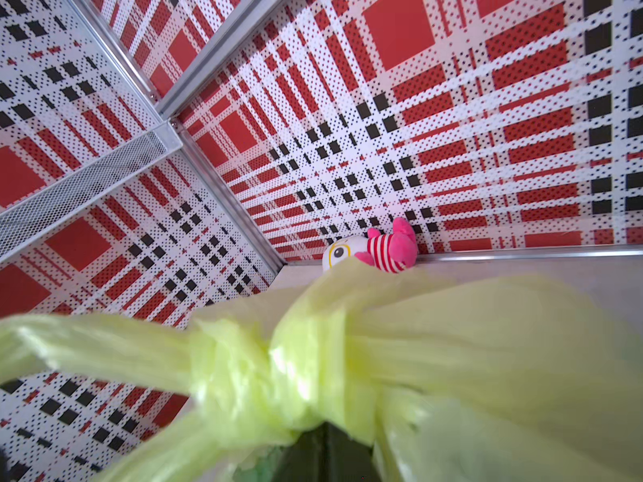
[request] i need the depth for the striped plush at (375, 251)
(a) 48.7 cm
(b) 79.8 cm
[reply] a
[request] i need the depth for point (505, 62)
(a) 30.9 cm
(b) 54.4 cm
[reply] a
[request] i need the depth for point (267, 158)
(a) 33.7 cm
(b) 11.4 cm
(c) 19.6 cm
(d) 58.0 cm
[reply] d
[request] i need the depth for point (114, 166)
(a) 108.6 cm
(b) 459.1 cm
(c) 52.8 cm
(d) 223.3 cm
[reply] c
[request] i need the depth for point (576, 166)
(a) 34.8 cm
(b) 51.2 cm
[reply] a
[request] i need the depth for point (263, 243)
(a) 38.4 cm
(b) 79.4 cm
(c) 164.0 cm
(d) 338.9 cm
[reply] b
